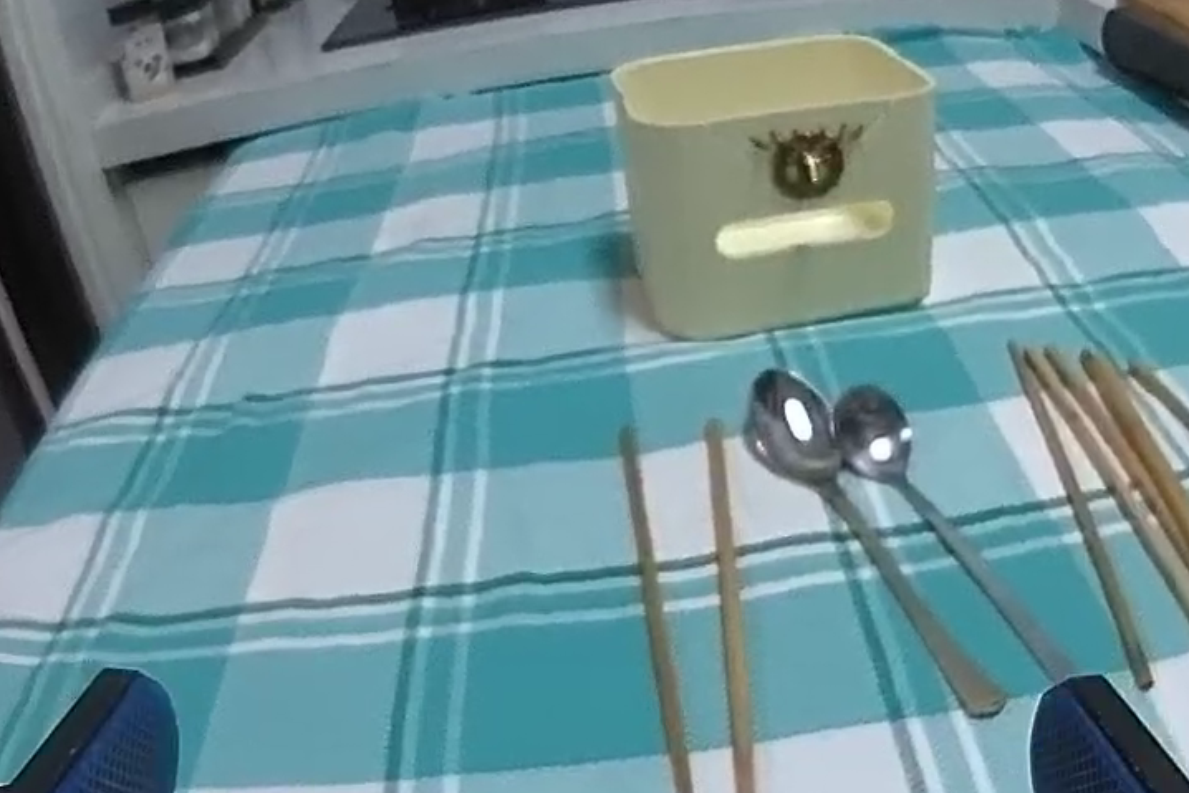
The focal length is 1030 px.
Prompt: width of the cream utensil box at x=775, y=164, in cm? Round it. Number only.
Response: 16

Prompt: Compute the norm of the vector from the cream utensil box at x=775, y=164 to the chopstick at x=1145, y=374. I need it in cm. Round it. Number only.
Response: 22

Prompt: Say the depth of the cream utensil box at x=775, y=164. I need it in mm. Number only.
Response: 493

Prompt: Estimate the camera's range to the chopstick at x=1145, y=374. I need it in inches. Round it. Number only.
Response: 18

